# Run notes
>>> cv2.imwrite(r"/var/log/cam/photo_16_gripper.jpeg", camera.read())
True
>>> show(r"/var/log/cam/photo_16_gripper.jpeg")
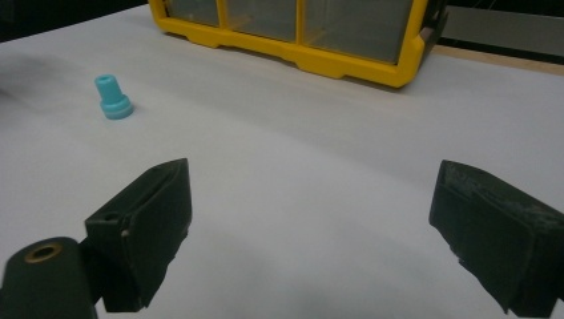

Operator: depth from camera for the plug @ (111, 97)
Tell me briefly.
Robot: About 0.266m from the camera.
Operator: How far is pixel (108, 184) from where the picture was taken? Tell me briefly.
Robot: Around 0.214m.
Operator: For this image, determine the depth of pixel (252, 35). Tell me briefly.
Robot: Around 0.375m.
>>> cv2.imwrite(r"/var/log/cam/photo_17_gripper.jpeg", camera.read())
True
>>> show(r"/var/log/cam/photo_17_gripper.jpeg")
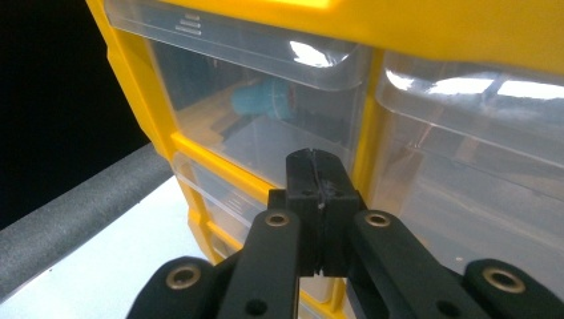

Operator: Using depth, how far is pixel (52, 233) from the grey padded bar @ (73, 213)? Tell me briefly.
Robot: 0.100m or so.
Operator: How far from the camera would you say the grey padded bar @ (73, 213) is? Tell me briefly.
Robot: About 1.194m from the camera.
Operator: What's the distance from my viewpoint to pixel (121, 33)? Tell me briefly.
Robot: 0.133m or so.
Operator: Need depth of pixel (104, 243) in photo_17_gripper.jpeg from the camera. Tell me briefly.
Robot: About 0.371m from the camera.
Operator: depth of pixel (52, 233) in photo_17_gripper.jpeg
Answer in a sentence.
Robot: The depth is 1.146m.
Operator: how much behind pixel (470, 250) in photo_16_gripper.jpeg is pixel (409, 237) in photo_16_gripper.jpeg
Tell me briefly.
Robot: Looks like 0.097m.
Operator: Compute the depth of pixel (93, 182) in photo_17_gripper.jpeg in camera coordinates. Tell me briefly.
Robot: Maybe 1.253m.
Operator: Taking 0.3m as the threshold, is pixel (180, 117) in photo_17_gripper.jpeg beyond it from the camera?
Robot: No.
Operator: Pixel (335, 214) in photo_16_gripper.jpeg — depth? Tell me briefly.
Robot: Close to 0.189m.
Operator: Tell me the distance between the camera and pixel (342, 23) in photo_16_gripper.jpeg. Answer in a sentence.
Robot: Pixel (342, 23) in photo_16_gripper.jpeg sits about 0.300m away.
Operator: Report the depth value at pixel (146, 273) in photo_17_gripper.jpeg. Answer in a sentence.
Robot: It's 0.338m away.
